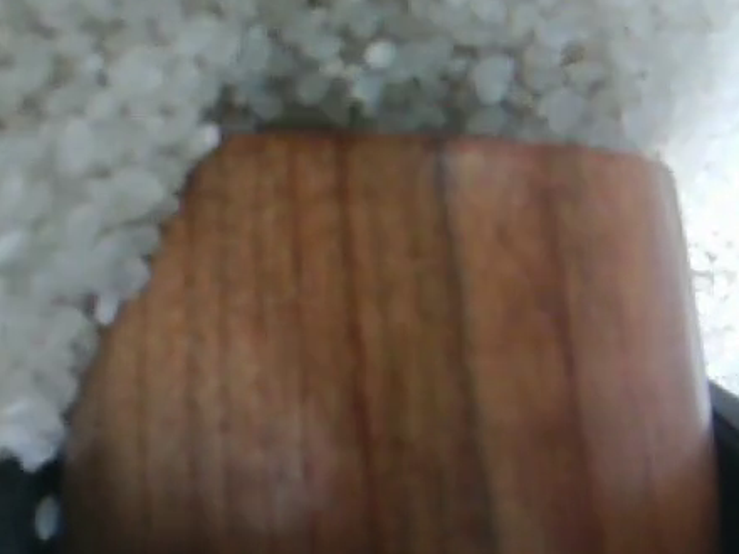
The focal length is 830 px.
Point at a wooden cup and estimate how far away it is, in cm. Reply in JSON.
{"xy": [390, 403], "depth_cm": 7.5}
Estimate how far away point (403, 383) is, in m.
0.076
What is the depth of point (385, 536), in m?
0.073
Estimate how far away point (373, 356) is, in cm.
7.6
